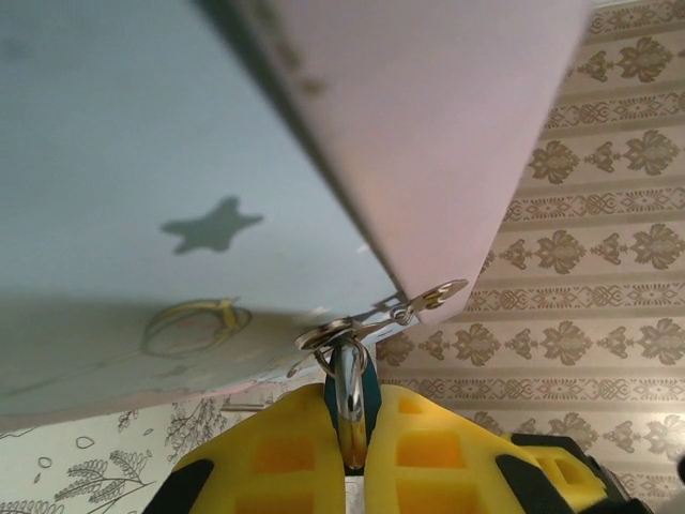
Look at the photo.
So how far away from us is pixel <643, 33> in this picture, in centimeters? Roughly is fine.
I'd estimate 63 cm.

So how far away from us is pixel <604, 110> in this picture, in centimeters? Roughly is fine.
I'd estimate 64 cm.

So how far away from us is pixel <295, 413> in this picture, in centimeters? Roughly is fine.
I'd estimate 8 cm.

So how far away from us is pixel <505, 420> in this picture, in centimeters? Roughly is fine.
I'd estimate 65 cm.

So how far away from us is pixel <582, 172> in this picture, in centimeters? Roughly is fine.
I'd estimate 64 cm.

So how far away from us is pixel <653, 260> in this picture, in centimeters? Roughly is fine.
I'd estimate 62 cm.

